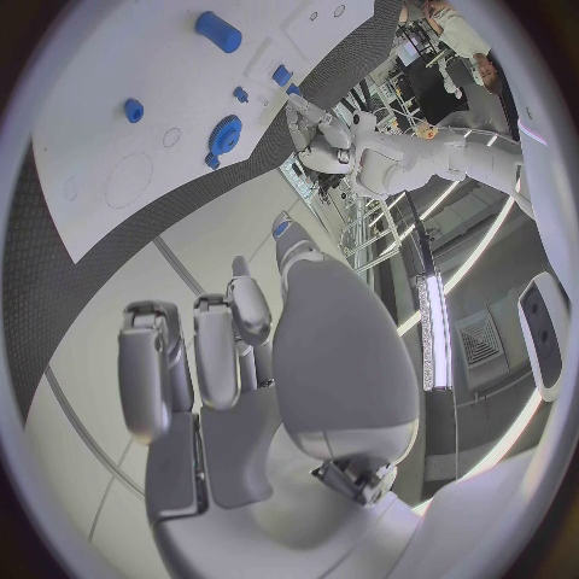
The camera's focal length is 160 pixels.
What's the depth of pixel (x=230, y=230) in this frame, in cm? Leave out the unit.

113.1

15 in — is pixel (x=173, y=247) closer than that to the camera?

No.

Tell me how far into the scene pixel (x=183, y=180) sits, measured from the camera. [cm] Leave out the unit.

22.6

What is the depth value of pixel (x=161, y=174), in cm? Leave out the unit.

16.5

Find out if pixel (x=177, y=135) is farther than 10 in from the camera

No.

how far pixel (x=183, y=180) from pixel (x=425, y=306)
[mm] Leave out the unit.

817

